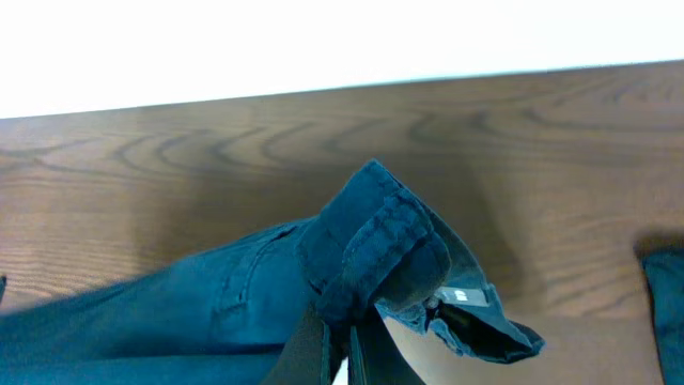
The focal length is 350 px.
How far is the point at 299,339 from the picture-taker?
0.07 meters

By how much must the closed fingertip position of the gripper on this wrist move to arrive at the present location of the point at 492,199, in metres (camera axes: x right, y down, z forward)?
(0.214, -0.023, 0.387)

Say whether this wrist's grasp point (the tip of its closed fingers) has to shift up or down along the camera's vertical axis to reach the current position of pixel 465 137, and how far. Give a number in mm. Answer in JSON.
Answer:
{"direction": "up", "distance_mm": 114}

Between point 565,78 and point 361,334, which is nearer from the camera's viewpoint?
point 361,334

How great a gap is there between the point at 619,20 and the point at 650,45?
0.08m

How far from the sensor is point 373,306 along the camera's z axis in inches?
3.32

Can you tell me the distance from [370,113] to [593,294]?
38.9 centimetres

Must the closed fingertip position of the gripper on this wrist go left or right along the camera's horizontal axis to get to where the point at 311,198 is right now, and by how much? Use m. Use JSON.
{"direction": "left", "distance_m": 0.042}

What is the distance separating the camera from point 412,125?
21.16 inches

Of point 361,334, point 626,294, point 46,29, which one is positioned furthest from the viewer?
point 46,29

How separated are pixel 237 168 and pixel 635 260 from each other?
0.57m

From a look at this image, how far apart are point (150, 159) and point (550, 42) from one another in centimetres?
66.1

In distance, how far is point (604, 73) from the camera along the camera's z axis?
0.50m

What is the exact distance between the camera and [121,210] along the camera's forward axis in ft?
1.97

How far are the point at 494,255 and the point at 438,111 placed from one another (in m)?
0.23

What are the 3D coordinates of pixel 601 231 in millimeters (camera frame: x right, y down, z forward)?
(338, 52, 442)

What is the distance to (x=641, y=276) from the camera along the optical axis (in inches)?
16.51

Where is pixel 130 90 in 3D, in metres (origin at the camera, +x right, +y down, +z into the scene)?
(-0.374, -0.181, 0.618)

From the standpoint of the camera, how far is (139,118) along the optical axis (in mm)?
654

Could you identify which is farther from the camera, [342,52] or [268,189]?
[268,189]

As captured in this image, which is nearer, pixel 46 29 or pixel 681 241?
pixel 681 241

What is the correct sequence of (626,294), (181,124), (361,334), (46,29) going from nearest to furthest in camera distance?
1. (361,334)
2. (626,294)
3. (46,29)
4. (181,124)

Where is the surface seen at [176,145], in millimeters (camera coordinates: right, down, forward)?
(-290, -80, 617)

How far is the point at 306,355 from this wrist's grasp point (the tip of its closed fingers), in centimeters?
3.3

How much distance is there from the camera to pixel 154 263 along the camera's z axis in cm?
55.8

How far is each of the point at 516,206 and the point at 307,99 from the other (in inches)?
14.36

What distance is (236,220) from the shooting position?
0.55 metres
